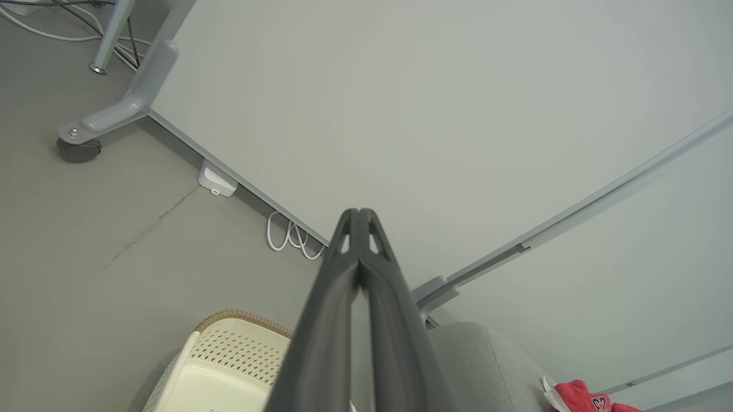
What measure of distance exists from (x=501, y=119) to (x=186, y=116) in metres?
0.729

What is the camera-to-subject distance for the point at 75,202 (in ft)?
1.585

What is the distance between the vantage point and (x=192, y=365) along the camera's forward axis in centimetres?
45.5

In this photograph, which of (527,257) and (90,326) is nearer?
(90,326)

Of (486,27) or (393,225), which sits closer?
(486,27)

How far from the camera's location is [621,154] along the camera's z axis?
2.195ft

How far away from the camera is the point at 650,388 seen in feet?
3.850

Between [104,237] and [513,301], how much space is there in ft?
3.746

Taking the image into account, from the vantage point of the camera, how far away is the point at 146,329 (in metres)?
0.452

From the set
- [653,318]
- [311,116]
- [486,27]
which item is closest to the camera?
[486,27]

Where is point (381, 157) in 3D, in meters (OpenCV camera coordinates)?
(0.042, -0.100, 0.692)

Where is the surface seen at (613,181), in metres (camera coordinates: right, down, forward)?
(0.650, -0.042, 0.710)

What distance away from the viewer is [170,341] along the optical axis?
46.7 centimetres

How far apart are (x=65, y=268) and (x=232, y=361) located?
0.304 meters

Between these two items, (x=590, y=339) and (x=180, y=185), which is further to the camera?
(x=590, y=339)

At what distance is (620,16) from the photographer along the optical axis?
1.697ft

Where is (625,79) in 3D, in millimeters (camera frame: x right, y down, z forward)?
(564, -255, 578)

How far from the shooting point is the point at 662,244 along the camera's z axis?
81.1cm

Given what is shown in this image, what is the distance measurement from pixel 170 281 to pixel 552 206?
3.029ft

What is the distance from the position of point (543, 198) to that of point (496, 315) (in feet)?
1.681

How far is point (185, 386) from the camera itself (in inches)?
17.10

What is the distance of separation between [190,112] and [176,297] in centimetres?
40.9

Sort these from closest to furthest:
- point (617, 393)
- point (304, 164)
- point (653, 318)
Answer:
point (304, 164) < point (653, 318) < point (617, 393)
